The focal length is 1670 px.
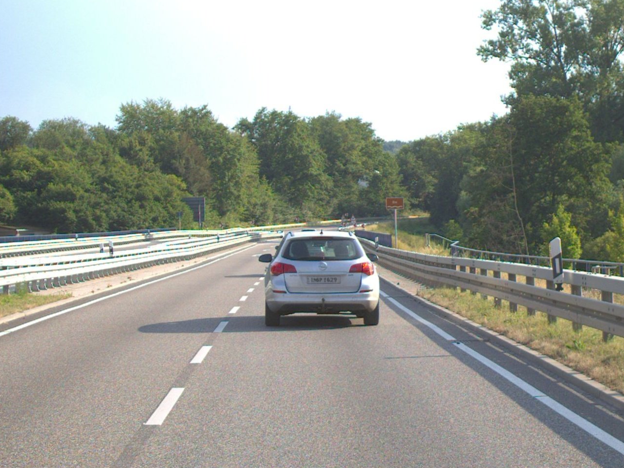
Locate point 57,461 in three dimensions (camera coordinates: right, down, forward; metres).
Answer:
(-1.74, 1.55, 11.45)

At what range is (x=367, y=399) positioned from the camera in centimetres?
1614

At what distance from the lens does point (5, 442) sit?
12.6 meters

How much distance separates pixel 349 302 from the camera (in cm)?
2452

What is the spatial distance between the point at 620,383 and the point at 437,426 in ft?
10.0

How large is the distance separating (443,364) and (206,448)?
9111 millimetres

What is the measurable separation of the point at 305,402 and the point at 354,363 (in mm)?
5467

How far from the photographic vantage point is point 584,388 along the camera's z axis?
1644 cm

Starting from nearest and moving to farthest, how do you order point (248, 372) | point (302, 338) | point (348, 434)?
point (348, 434) < point (248, 372) < point (302, 338)

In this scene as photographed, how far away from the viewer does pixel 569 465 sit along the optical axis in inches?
446

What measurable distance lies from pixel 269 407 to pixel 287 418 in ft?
3.30

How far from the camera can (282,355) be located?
22.8 meters

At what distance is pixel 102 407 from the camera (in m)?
15.3

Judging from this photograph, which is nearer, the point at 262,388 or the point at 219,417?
the point at 219,417

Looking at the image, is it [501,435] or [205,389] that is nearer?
[501,435]

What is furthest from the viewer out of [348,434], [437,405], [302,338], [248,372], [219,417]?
[302,338]

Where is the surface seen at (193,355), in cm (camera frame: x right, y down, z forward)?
(-161, 164, 2277)

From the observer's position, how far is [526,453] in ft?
39.6

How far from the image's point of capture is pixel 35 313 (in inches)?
1328

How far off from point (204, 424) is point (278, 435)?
39.5 inches

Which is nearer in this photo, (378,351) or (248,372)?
(248,372)

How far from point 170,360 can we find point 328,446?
9.37 meters

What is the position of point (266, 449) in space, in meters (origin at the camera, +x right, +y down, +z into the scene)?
(-0.34, 1.59, 12.44)
